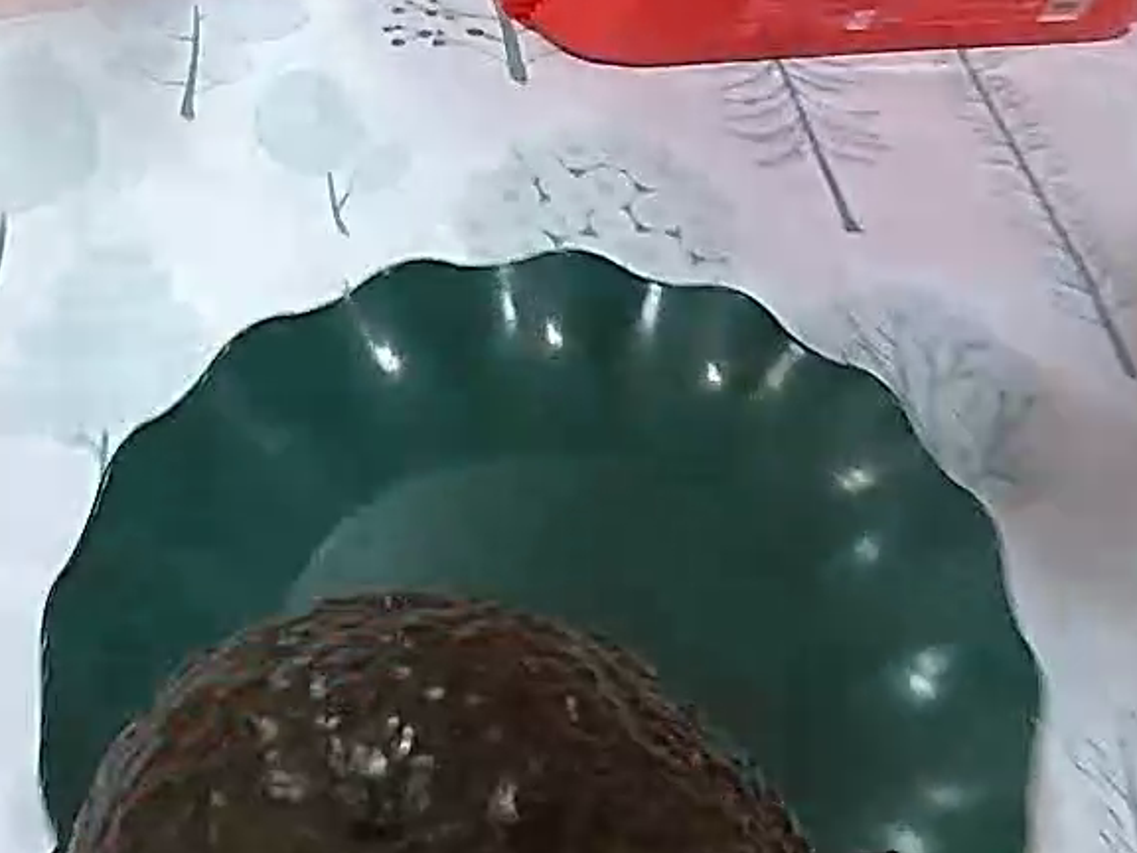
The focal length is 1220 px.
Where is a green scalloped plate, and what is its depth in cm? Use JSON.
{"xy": [571, 439], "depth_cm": 32.6}
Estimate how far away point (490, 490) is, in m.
0.319
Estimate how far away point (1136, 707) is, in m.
0.302
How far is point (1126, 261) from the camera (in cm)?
37.7
